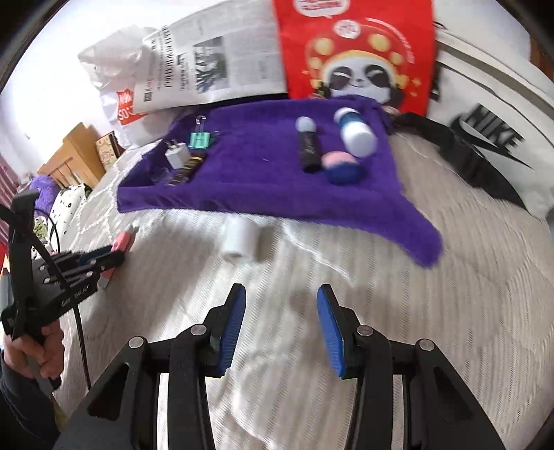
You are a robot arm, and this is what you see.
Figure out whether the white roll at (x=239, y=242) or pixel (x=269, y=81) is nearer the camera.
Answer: The white roll at (x=239, y=242)
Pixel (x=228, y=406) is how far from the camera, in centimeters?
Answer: 11.0 cm
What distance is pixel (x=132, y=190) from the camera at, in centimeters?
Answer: 22.2 cm
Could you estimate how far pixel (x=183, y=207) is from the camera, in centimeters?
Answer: 22.3 cm
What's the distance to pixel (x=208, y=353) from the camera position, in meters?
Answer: 0.067 m
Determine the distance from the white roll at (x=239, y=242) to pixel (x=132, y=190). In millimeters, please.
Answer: 183 mm
